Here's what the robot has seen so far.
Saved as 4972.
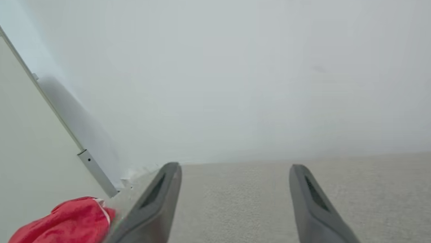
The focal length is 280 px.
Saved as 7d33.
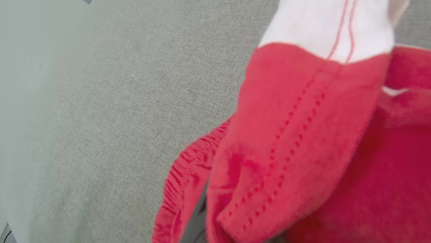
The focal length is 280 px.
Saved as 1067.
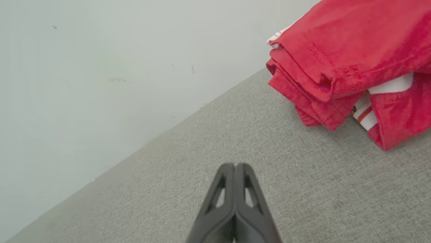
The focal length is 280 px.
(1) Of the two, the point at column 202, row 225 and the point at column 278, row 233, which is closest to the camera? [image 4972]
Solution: That would be the point at column 278, row 233.
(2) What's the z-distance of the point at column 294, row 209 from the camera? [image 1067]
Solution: Looks like 186 mm.
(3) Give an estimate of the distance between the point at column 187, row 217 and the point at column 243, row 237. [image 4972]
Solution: Roughly 118 mm.
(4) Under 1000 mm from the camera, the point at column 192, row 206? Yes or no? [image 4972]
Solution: yes
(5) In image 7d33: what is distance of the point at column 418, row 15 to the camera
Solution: 149 mm.
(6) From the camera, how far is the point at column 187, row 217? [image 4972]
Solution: Close to 418 mm.
